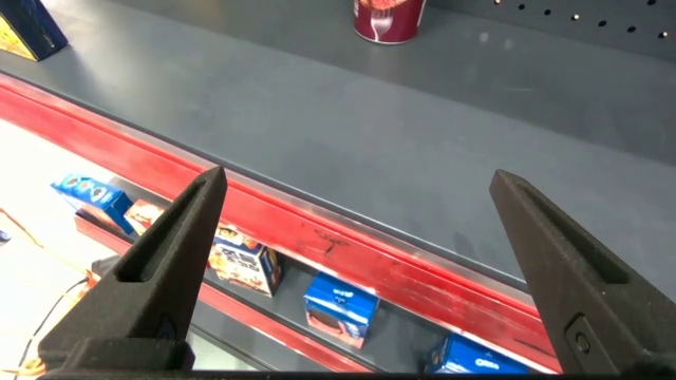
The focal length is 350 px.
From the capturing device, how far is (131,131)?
0.292 meters

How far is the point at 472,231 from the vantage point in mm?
249

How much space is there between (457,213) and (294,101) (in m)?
0.173

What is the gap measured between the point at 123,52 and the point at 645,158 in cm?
50.1

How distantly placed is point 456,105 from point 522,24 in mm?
165

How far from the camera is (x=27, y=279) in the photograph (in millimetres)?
1179

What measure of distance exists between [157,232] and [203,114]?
0.776ft

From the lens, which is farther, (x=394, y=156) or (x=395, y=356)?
(x=395, y=356)

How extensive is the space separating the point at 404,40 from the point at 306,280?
1.432 feet

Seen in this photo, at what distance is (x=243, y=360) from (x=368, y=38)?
879 millimetres

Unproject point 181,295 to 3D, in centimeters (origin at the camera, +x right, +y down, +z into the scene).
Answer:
(-3.9, 2.7, 8.7)

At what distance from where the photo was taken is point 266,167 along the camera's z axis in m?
0.273

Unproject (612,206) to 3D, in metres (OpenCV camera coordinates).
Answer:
(0.217, 0.015, 0.267)

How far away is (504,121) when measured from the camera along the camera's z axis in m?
0.318

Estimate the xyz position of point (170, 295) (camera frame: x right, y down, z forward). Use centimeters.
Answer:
(-3.8, 2.5, 8.1)

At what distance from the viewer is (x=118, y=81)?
322 millimetres

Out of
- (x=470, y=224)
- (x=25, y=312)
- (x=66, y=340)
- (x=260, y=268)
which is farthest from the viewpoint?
(x=25, y=312)

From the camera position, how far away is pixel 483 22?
1.358 ft

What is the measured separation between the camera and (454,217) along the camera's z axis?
0.255 m

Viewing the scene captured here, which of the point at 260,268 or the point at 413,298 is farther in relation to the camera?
the point at 260,268

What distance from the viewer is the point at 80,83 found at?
317 mm

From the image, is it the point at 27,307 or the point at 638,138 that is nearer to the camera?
the point at 638,138

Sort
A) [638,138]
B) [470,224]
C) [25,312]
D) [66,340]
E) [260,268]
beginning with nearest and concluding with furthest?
1. [66,340]
2. [470,224]
3. [638,138]
4. [260,268]
5. [25,312]
